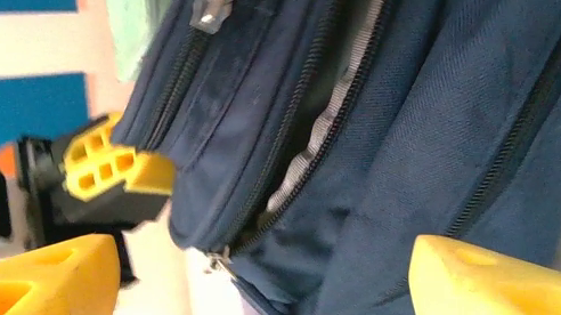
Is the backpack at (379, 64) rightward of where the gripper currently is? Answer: Yes.
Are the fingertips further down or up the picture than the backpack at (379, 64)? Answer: Down.
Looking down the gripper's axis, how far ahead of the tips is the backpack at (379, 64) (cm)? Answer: 5.4 centimeters.
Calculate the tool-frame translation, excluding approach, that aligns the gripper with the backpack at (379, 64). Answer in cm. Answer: Right 3.4 centimeters, up 2.2 centimeters.
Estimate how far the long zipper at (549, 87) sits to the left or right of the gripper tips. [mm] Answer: Right 73 millimeters.
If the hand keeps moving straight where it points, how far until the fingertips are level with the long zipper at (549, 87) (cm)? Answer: 3.6 centimeters.
